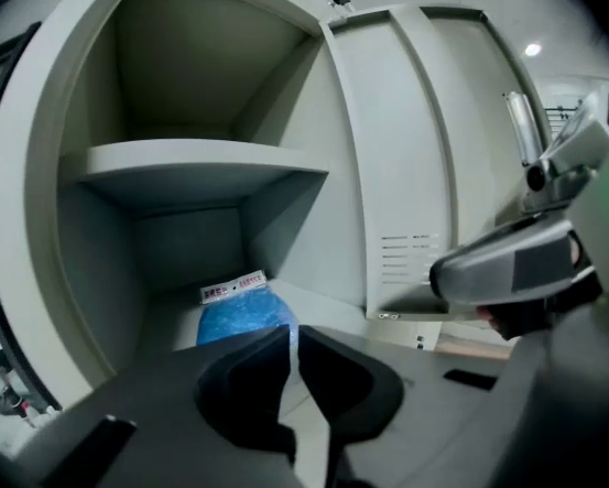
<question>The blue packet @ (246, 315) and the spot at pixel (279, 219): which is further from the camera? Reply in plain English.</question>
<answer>My answer is the spot at pixel (279, 219).</answer>
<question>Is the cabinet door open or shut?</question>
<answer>The cabinet door is open.</answer>
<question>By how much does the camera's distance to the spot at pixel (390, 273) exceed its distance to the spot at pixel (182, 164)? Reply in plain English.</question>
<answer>0.089 m farther.</answer>
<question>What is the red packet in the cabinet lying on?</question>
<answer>The packet is blue, not red; it's on the cabinet's bottom surface.</answer>
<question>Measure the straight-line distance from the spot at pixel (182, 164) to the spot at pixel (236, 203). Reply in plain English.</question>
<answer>That's roughly 0.366 m.</answer>
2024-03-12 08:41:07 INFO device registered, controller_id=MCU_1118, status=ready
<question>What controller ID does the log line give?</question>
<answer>MCU_1118</answer>
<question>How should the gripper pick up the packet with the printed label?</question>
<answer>Close the jaws gently on the packet and lift it clear of the cabinet without squeezing hard, as it looks soft.</answer>
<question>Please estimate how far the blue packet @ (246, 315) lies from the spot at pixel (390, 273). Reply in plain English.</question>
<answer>~0.197 m</answer>
